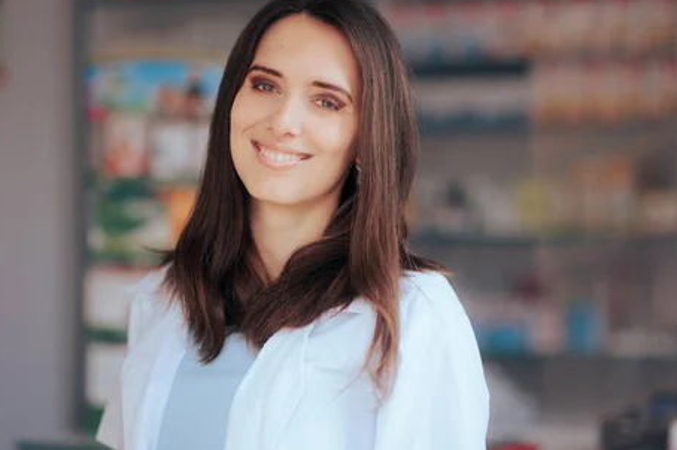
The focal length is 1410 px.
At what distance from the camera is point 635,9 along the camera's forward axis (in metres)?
5.26

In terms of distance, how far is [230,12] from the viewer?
232 inches

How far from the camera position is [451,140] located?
18.3 feet

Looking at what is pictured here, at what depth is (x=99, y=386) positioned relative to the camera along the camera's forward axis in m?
5.46

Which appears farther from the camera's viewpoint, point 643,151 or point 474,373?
point 643,151

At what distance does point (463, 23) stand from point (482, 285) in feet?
3.41

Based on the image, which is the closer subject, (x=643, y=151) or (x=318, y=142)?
(x=318, y=142)

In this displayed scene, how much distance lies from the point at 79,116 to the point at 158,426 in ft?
14.5

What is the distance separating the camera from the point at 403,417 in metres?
1.62

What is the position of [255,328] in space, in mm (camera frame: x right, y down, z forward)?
(-102, 128, 1740)

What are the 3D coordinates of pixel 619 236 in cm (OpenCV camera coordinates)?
(106, 4, 531)

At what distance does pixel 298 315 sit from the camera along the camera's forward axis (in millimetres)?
1707

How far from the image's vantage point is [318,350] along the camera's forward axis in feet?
5.53

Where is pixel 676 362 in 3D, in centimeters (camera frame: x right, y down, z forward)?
(126, 52, 525)

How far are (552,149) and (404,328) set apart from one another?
3.89 m

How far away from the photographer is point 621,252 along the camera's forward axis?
5.34 meters

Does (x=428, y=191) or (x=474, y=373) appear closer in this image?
(x=474, y=373)

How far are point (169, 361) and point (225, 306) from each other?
0.11 metres

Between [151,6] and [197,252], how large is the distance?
4.32 metres

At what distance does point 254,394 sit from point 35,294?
4526 millimetres

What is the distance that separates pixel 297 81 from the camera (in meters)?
1.73
